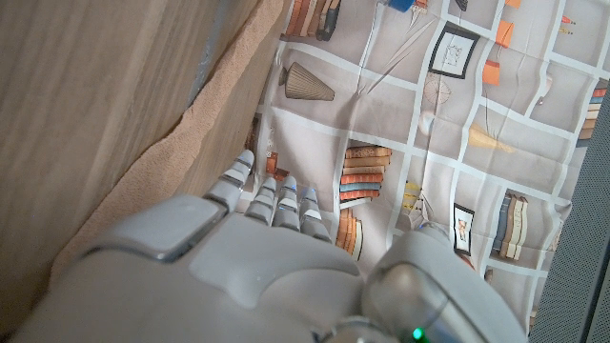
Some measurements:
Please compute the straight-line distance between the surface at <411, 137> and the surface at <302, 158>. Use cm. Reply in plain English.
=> ~26.3 centimetres
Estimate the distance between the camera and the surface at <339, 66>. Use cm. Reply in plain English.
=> 50.8 centimetres from the camera.
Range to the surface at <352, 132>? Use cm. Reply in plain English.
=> The camera is 51.3 centimetres from the surface at <352, 132>.
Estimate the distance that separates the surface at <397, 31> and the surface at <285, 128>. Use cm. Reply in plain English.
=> It comes to 35.0 centimetres.
